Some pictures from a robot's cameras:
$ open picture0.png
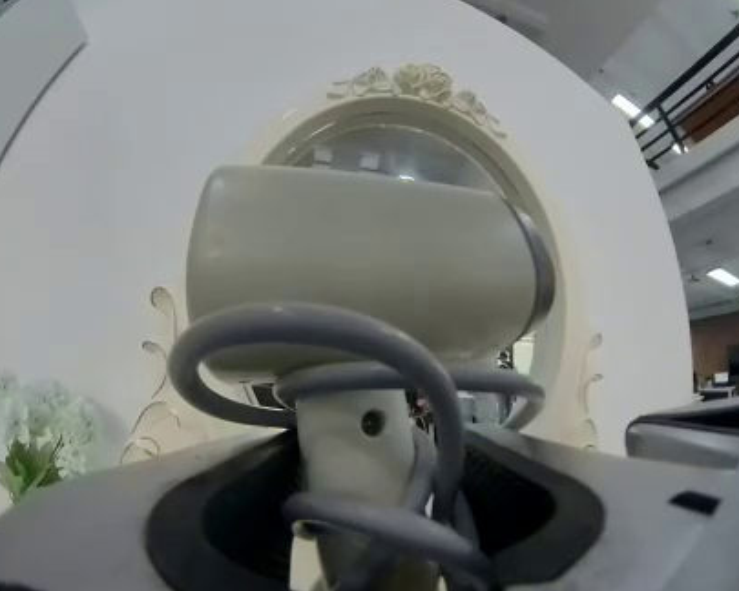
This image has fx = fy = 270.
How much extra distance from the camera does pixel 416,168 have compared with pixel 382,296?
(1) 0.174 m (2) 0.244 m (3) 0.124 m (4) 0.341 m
4
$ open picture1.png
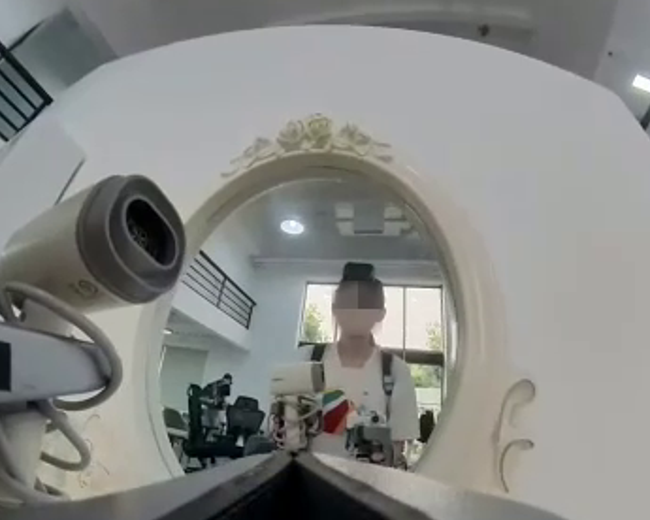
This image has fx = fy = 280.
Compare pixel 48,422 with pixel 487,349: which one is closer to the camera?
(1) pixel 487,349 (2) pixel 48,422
2
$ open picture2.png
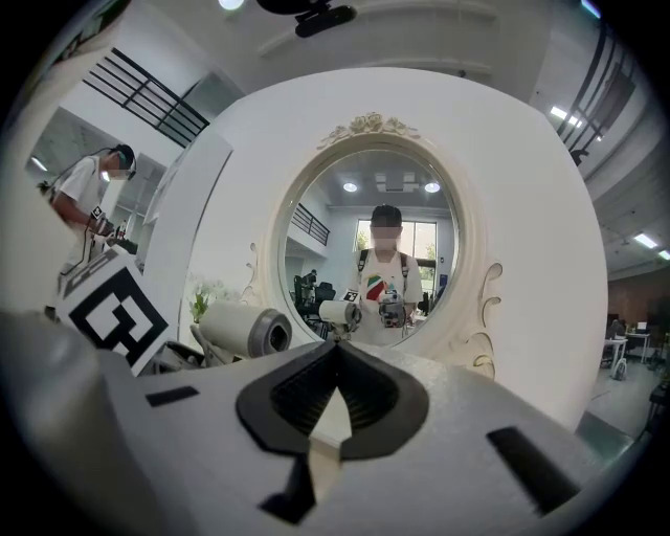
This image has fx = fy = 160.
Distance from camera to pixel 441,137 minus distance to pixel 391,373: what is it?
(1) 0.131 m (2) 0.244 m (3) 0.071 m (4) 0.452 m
2
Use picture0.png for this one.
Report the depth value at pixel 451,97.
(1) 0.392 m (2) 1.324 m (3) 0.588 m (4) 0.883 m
1
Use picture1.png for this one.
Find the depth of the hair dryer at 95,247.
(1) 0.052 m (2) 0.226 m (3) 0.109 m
3
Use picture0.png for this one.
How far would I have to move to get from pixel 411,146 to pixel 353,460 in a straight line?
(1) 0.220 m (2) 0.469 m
2
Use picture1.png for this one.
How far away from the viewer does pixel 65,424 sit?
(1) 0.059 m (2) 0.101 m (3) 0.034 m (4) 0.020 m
2
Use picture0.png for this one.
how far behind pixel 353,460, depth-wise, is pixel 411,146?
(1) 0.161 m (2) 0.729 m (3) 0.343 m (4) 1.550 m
3
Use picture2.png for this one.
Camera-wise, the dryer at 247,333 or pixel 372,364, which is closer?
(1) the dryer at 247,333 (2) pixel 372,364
2
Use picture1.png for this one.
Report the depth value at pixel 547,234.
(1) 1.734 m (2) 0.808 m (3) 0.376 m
3
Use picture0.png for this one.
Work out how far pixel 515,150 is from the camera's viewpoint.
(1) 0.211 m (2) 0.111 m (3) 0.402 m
3
